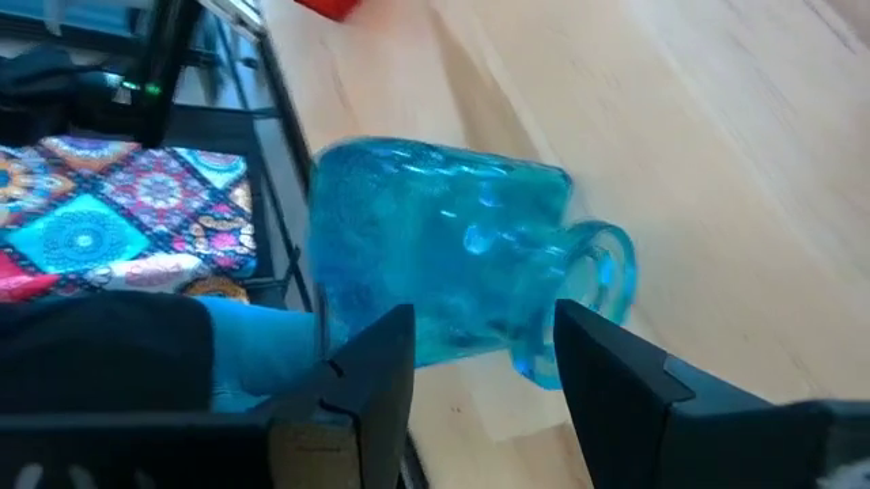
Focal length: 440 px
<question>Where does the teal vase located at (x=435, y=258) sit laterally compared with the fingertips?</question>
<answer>left: 1.3 cm</answer>
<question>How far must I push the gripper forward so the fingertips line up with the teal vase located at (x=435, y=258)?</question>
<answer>3.0 cm</answer>
